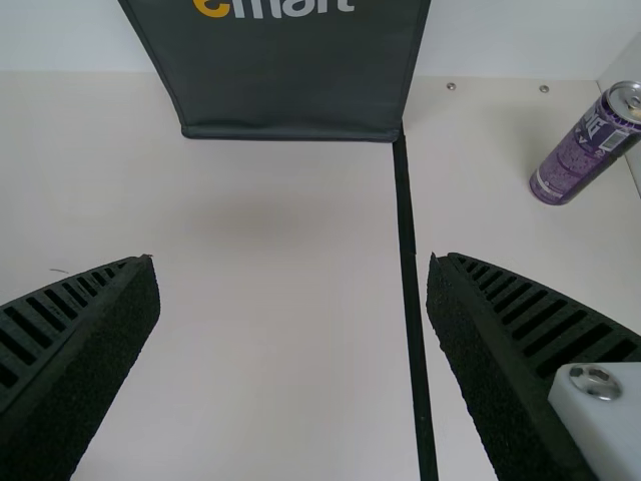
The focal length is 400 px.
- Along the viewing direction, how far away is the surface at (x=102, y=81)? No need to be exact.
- Estimated at 57 centimetres.
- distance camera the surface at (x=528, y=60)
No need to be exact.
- Close to 56 centimetres.
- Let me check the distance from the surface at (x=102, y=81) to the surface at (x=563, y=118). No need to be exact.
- About 67 centimetres apart.
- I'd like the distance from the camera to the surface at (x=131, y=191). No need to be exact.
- That's 50 centimetres.
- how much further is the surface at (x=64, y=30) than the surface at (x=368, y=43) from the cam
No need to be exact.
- Roughly 12 centimetres.
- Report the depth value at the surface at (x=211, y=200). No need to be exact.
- Close to 49 centimetres.
